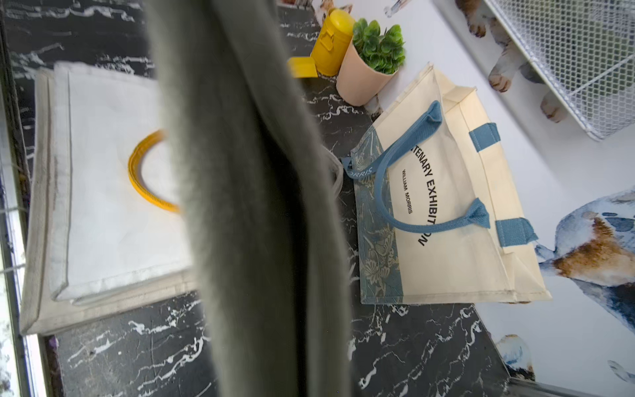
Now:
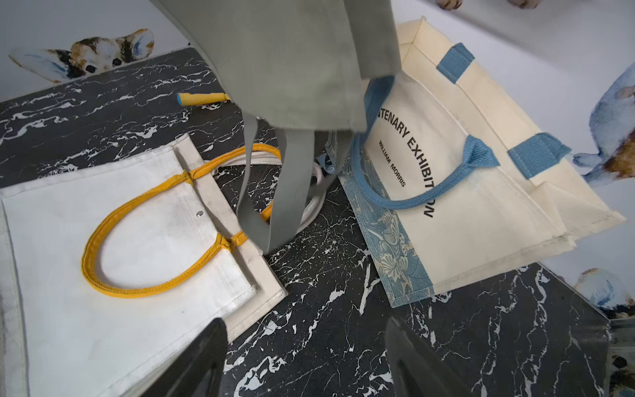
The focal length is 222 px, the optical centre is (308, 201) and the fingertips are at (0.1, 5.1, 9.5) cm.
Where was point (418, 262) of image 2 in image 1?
[398, 275]
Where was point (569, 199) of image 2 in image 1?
[523, 270]
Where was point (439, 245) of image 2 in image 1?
[420, 268]
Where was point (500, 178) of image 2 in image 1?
[486, 237]
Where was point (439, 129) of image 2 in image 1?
[456, 183]
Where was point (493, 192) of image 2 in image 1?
[477, 245]
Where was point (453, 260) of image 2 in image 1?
[427, 282]
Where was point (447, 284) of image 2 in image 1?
[416, 299]
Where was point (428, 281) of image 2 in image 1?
[400, 292]
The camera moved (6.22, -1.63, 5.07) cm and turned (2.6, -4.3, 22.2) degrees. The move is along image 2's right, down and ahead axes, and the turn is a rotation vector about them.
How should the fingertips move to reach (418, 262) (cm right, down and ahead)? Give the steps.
Same point in image 1: (398, 275)
Lens distortion: small, but non-square pixels can throw off triangulation
Depth: about 30.3 cm
Right of the camera: about 15.1 cm
Down from the camera: about 7.8 cm
Offset = (right, down, depth) - fingertips = (15.1, 7.8, 30.3) - (0.1, 5.1, 9.5) = (15.0, 2.7, 20.8) cm
Is that point where the fingertips would close? no
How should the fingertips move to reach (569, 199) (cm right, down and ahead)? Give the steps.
Same point in image 1: (523, 270)
Lens distortion: small, but non-square pixels can throw off triangulation
Depth: about 18.9 cm
Right of the camera = (x - centre x) * depth / focal length = (569 - 308) * 18.9 / 222 = 22.2 cm
Down from the camera = (y - centre y) * depth / focal length = (199 - 201) * 18.9 / 222 = -0.2 cm
Offset = (right, down, depth) - fingertips = (22.2, -0.2, 18.9) - (0.1, 5.1, 9.5) = (22.1, -5.3, 9.4) cm
Is that point where the fingertips would close? no
